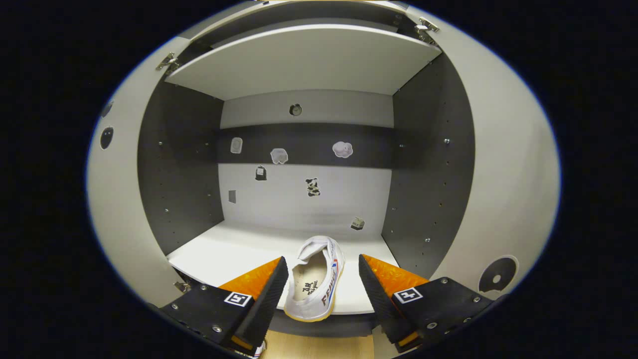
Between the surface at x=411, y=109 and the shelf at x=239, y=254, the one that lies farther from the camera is the shelf at x=239, y=254.
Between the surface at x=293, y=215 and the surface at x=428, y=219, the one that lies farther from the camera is the surface at x=293, y=215.
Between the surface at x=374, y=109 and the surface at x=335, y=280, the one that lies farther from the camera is the surface at x=374, y=109.
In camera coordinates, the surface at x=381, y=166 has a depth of 0.397m.
